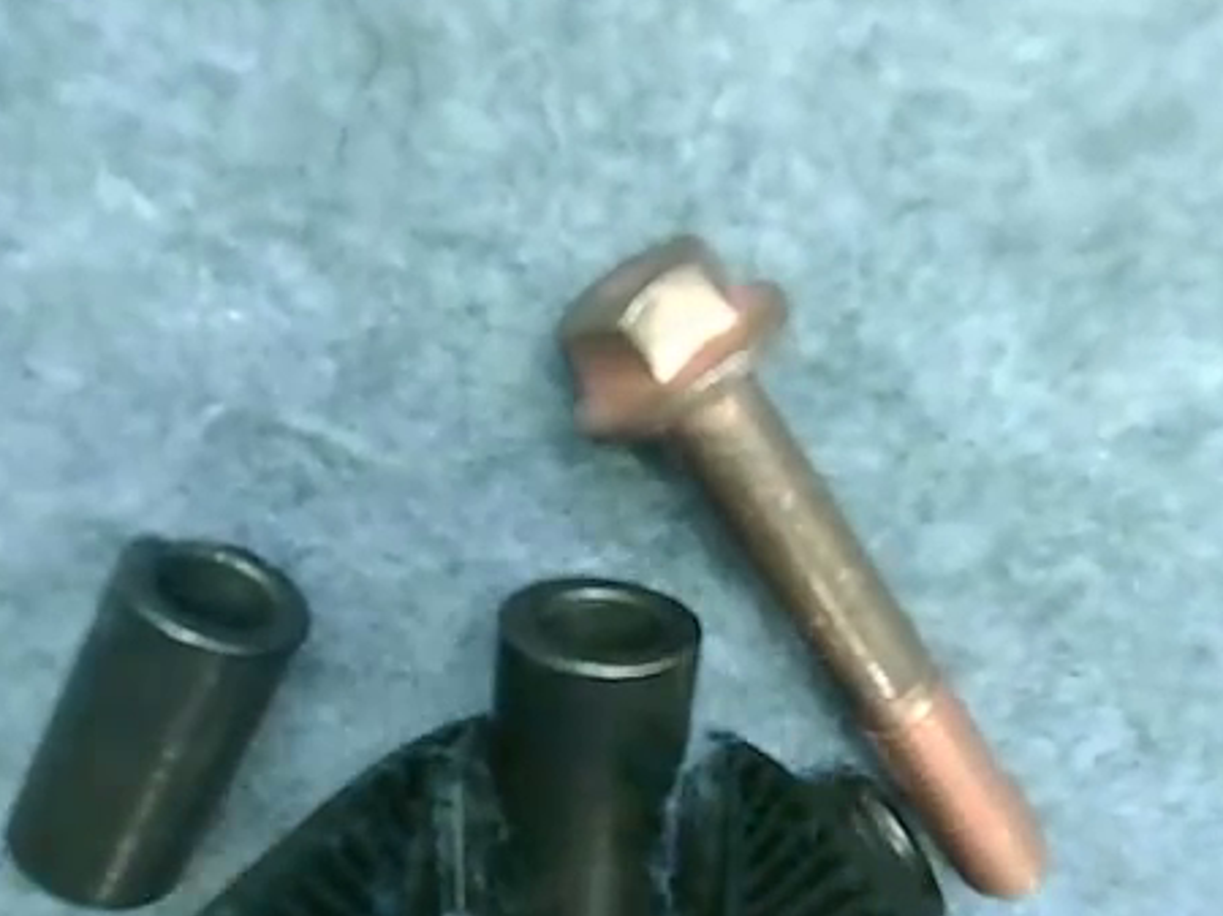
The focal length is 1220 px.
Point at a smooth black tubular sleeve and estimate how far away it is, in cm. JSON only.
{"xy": [197, 631], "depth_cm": 10.8}
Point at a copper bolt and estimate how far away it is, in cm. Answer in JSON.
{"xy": [661, 341], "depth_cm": 9.5}
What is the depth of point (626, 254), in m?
0.107
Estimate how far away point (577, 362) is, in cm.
9.9
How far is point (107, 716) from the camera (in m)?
0.112
